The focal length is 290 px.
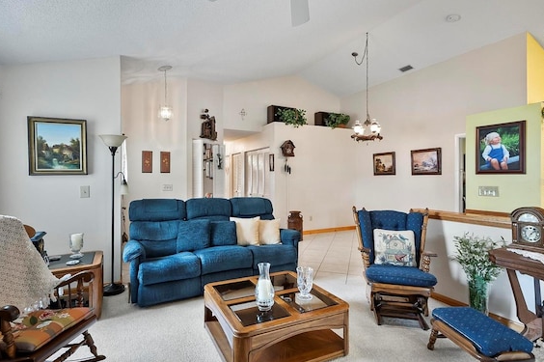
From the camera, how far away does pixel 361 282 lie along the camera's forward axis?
3707mm

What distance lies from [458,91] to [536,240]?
165 inches

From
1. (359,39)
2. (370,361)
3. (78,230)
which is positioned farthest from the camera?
(359,39)

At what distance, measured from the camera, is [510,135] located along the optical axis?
418cm

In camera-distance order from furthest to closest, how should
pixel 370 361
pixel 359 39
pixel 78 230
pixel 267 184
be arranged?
1. pixel 267 184
2. pixel 359 39
3. pixel 78 230
4. pixel 370 361

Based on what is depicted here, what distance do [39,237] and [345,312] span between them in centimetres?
274

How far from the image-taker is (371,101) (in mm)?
7203

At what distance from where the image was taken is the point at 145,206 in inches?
138

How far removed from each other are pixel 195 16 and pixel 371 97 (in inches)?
212

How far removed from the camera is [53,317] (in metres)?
1.82

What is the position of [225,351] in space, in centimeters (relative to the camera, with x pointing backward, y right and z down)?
(-204, -34, 122)

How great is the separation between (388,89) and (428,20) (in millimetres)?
2088

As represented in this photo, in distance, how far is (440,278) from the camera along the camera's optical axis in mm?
3130

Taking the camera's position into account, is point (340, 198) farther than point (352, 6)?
Yes

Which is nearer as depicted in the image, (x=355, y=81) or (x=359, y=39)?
(x=359, y=39)

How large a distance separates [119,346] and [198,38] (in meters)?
3.32

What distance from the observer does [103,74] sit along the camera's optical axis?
348 cm

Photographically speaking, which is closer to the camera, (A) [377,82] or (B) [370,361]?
(B) [370,361]

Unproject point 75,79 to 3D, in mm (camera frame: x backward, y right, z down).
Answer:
(-3359, -2346, -1209)

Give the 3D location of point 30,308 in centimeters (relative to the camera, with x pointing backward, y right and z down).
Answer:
(-196, -169, 89)

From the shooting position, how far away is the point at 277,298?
2247 millimetres

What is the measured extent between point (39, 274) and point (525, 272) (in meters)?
3.48

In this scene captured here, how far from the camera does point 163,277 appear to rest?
285 cm
